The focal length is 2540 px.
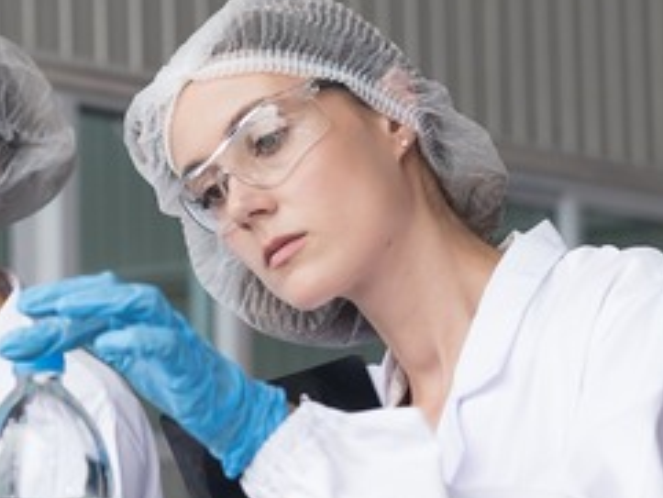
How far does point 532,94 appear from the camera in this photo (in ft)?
21.7

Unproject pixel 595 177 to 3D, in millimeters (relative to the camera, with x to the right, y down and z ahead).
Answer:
(695, -189, 6795)

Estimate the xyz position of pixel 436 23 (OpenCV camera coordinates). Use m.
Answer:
(0.26, -0.56, 6.34)

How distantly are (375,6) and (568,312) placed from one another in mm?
4117

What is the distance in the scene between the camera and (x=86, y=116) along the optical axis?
543 centimetres

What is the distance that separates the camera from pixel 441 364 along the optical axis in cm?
228

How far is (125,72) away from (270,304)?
9.32 feet

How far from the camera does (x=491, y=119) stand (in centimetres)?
649

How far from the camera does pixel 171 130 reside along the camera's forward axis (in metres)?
2.28

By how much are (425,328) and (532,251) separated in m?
0.12

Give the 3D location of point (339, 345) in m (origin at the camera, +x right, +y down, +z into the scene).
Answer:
(0.01, 0.10, 2.59)

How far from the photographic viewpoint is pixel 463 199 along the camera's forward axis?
240cm

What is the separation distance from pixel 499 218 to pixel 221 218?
38cm

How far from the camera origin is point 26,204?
9.45ft

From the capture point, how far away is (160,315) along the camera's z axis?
173 centimetres

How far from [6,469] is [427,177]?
2.18 ft

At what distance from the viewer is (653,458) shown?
1.89 metres

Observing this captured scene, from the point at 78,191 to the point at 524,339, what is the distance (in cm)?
330
